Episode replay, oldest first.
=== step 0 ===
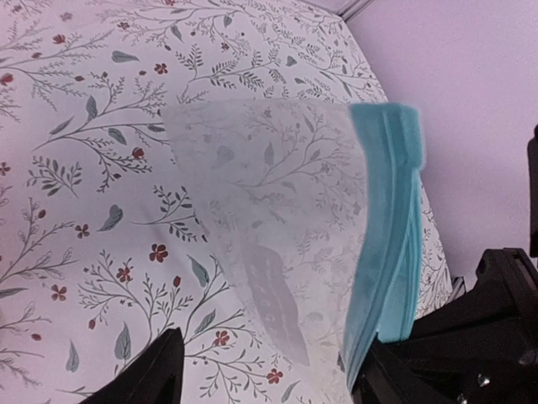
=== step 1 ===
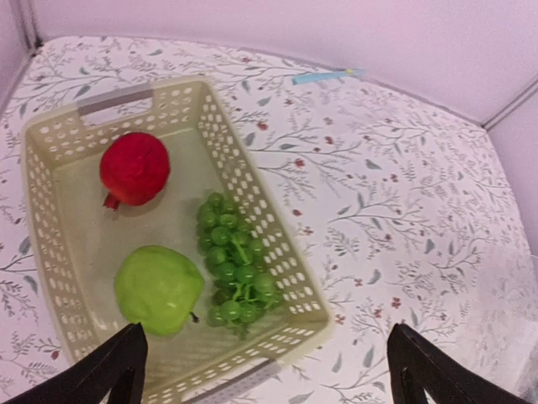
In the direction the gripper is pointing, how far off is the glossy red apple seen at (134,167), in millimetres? approx. 169 millimeters
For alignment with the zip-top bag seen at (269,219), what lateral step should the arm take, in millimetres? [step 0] right 2 millimeters
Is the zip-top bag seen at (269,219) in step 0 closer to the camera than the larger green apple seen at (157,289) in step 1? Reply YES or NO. NO
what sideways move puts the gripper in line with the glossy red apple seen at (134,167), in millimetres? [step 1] left 121 millimeters
